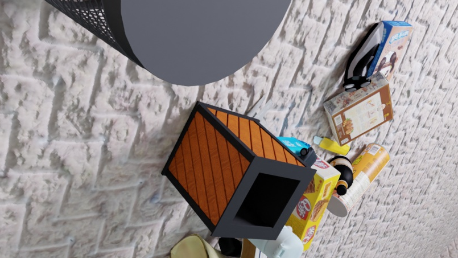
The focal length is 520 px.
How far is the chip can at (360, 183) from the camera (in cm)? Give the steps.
Opposite edges: (382, 146), (332, 214)
True size across the view ≈ 21.8 cm
Apparent size = √((382 − 332)² + (214 − 146)²) = 84 px
Depth = focal length × true size / apparent size = 520 × 21.8 / 84 = 135.0 cm
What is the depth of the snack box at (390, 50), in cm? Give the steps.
Opposite edges: (405, 21), (388, 80)
True size across the view ≈ 13.6 cm
Apparent size = √((405 − 388)² + (80 − 21)²) = 61 px
Depth = focal length × true size / apparent size = 520 × 13.6 / 61 = 115.9 cm
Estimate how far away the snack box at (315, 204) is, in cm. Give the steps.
Opposite edges: (338, 170), (303, 250)
True size across the view ≈ 19.7 cm
Apparent size = √((338 − 303)² + (250 − 170)²) = 87 px
Depth = focal length × true size / apparent size = 520 × 19.7 / 87 = 117.7 cm
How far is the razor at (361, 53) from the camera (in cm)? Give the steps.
Opposite edges: (374, 23), (354, 90)
True size across the view ≈ 14.4 cm
Apparent size = √((374 − 354)² + (90 − 23)²) = 70 px
Depth = focal length × true size / apparent size = 520 × 14.4 / 70 = 107.0 cm
